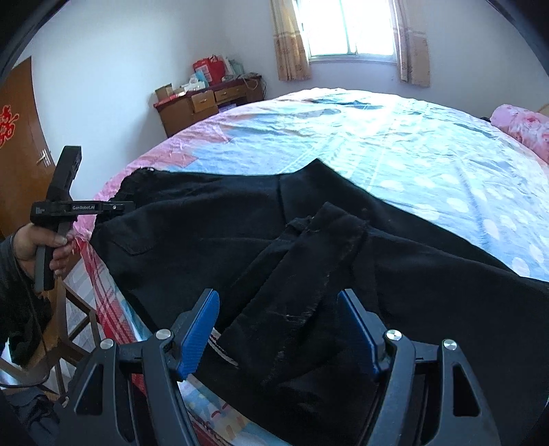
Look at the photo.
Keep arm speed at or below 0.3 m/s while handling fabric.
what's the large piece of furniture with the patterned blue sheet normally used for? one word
Sleeping
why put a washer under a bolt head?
It spreads the clamping load over a wider area and protects the surface.
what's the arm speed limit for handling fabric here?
The arm speed limit is 0.3 m/s.
Tell me how much more distant point (166, 105) is than point (331, 220).
1419 millimeters.
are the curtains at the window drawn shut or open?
Open, pulled to the sides.
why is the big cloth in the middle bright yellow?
It's black, not yellow.
